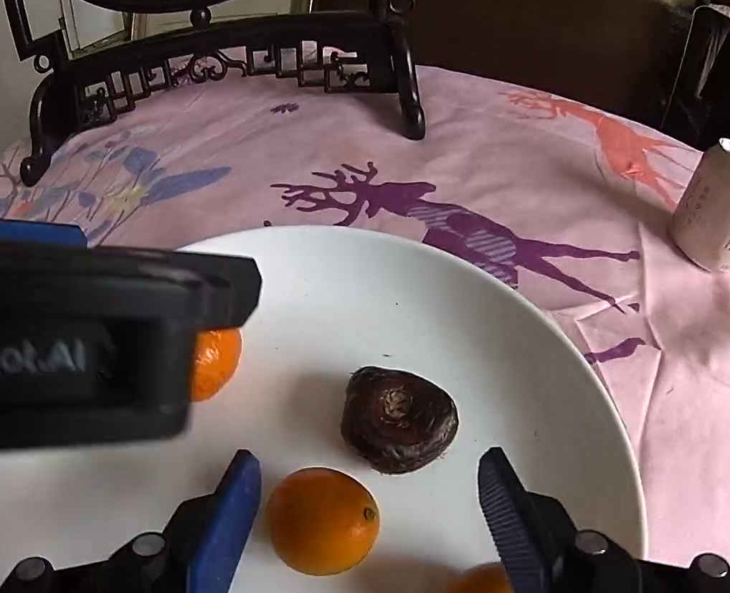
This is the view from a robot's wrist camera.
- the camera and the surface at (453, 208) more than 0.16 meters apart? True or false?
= true
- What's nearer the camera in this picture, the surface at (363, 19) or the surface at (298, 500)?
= surface at (298, 500)
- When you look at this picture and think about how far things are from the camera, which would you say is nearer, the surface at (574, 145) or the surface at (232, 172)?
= surface at (232, 172)
